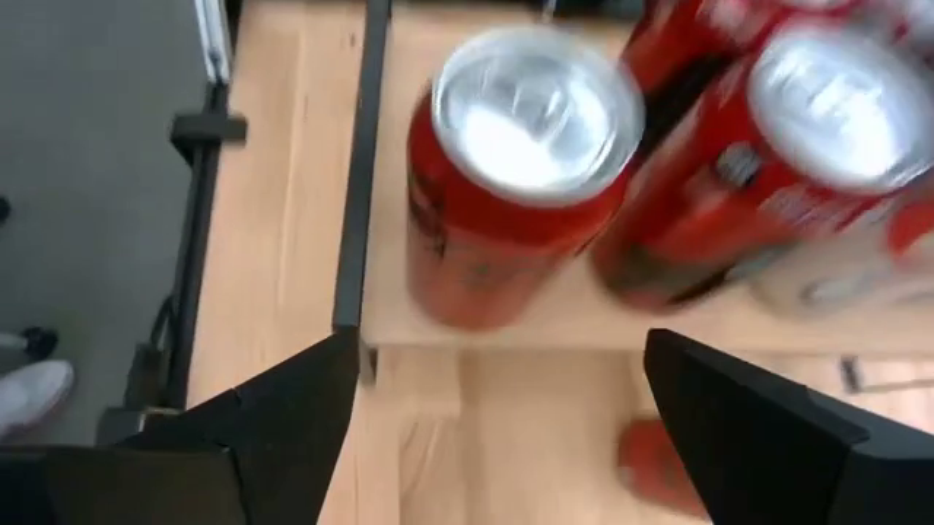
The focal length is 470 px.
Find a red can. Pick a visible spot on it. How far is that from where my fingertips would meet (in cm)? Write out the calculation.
Where the fingertips would meet: at (507, 344), depth: about 10.9 cm
Red can: at (527, 129), depth: about 12.5 cm
Ahead = object depth - fingertip depth = 12.5 - 10.9 = 1.6 cm
Right of the fingertips: about 0.7 cm
Down from the fingertips: about -5.4 cm
Distance = sqrt(ahead^2 + right^2 + down^2) = sqrt(1.6^2 + 0.7^2 + (-5.4)^2) = 5.7 cm
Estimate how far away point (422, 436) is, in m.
0.342
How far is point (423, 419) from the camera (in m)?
0.347
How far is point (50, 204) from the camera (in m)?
1.179
